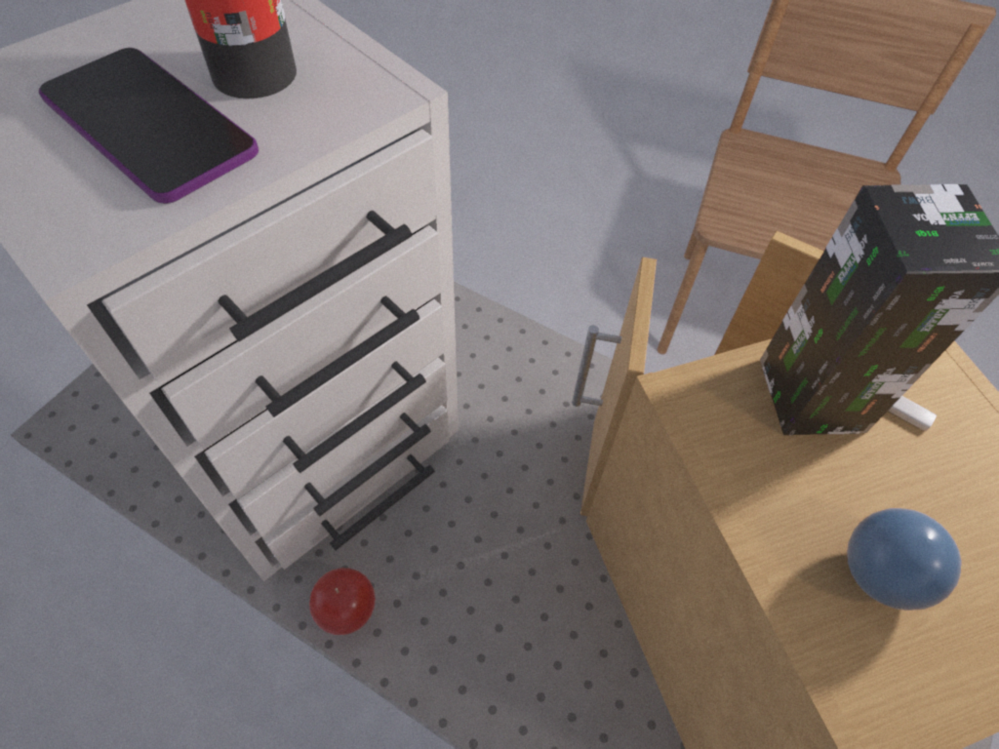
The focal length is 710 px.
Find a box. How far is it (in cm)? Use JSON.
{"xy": [881, 306], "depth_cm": 42.9}
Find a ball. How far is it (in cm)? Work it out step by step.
Position in the image: (903, 559)
Edge pixels: (903, 508), (903, 610)
Apparent span = 610 - 508 = 102 px
True span: about 6.5 cm
Depth = focal length * true span / apparent span = 710 * 6.5 / 102 = 45.2 cm
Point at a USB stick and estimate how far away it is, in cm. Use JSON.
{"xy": [913, 413], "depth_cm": 57.0}
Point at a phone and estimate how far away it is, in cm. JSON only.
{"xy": [148, 124], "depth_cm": 46.3}
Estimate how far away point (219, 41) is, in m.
0.460
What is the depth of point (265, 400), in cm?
56.7
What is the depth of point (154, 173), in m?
0.437
